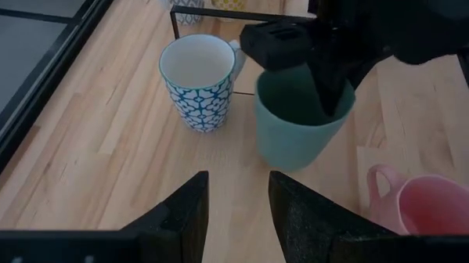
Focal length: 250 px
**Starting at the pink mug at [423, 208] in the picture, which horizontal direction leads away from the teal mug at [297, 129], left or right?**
Right

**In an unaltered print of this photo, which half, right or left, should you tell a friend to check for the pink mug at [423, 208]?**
Right

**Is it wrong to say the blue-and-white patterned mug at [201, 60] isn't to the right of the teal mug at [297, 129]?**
No

